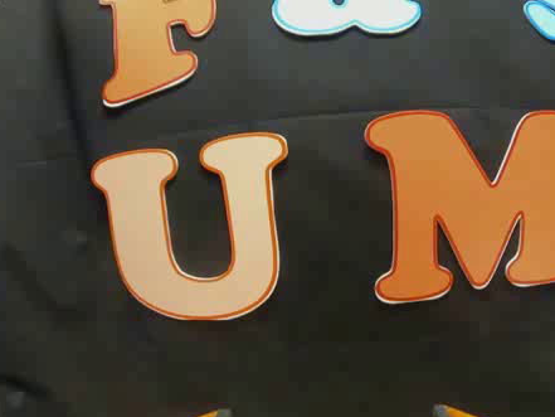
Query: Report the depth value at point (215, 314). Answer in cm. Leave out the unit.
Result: 55.8
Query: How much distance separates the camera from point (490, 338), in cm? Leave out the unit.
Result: 50.9
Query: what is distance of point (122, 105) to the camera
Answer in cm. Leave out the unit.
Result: 61.5
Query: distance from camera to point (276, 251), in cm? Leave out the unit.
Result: 55.2
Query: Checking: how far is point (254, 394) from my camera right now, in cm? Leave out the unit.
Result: 54.2
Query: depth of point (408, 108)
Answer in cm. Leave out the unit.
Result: 53.3
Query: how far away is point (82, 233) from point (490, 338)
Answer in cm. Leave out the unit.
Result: 66.8
